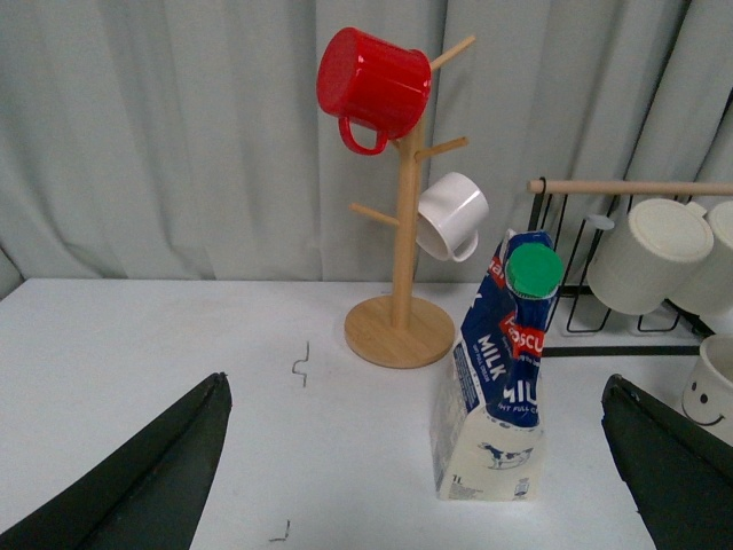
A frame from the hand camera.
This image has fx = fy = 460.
the green cap at (x=535, y=266) left/right of gripper = Right.
fingertips to the white cup at (x=451, y=209) along approach axis = 35.3 cm.
distance from fingertips to the wooden mug tree at (x=397, y=331) = 41.4 cm.
